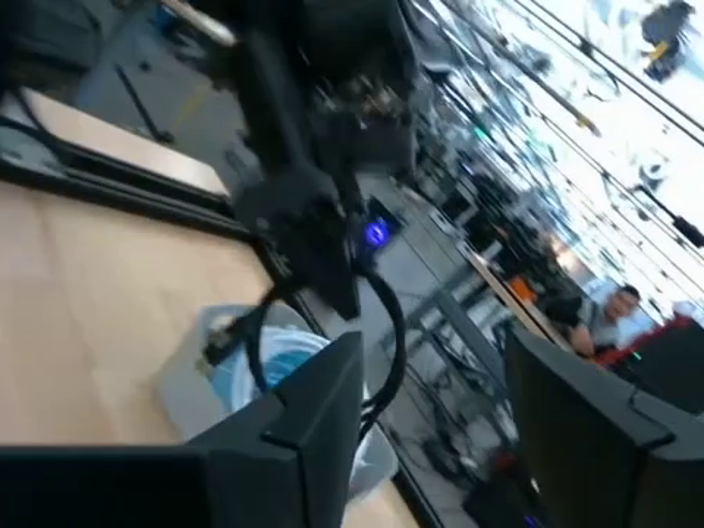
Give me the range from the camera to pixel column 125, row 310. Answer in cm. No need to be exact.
I'd estimate 44 cm.
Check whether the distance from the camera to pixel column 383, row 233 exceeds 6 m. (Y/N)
N
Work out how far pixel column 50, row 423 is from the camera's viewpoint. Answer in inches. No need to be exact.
It's 13 in away.
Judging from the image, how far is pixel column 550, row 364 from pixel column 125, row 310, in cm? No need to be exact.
Best guess: 43 cm.
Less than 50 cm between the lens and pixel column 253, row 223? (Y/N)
Y
